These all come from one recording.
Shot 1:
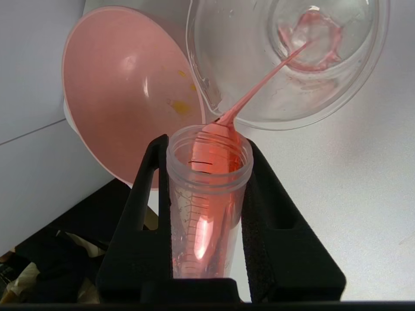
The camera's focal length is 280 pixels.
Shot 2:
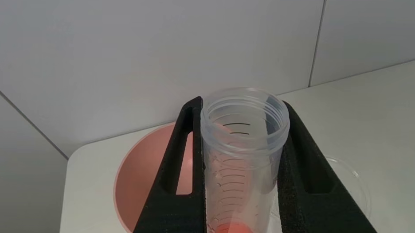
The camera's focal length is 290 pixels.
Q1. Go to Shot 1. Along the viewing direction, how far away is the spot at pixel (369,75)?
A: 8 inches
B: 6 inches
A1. A

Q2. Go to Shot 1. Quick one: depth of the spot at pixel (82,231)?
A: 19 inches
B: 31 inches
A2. B

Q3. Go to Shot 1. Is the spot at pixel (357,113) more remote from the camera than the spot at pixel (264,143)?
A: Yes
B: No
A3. B

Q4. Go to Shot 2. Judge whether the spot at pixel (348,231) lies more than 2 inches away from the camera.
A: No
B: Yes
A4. B

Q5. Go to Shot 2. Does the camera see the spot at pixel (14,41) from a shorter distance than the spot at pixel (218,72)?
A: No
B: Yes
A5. B

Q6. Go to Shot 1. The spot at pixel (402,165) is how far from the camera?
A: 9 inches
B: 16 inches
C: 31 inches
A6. A

